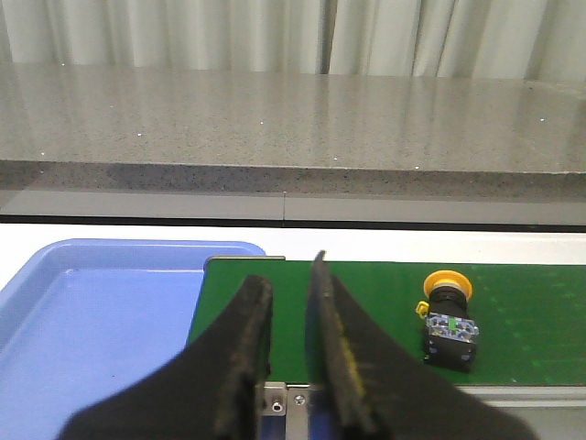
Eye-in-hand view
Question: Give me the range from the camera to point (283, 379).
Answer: 31.7 cm.

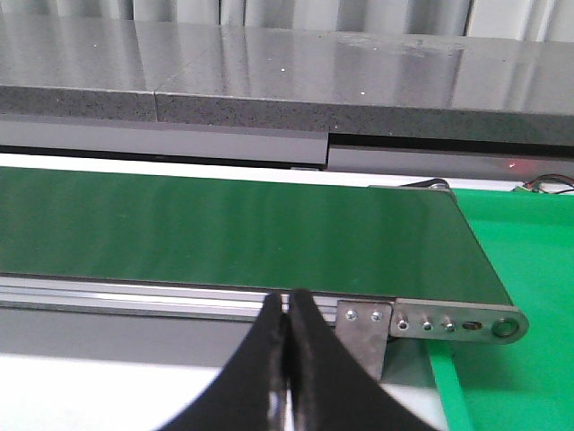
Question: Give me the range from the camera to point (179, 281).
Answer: 28.1 cm.

